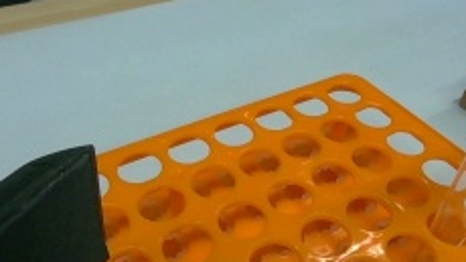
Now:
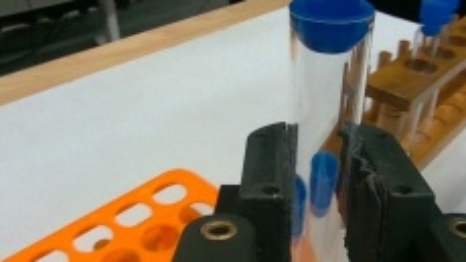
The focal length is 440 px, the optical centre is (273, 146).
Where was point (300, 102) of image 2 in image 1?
moved
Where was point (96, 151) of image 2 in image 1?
[247, 56]
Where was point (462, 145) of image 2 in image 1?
out of view
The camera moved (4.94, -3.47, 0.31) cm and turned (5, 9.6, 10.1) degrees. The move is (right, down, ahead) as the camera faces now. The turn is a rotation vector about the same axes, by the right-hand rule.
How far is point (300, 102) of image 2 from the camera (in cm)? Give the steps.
Match in image 1: it moved, so can't triangulate
Depth by eye ≈ 6.9 cm
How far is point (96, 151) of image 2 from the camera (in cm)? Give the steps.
Match in image 1: (247, 56)
Lens distortion: small
With the camera's turn undone = (247, 56) rotated by (-5, -9.6, -10.1) degrees = (160, 106)
Shift in x = 160 - 96 = 64 px
Pixels from centre = 160 - 273 = -113 px
Depth = (focal length · move right - pixels from centre · move ahead) / shift = (440 · 4.94 - (-113) · 0.31) / 64 = (2173.6 - (-35.03)) / 64 = 2208.63 / 64 = 34.5 cm
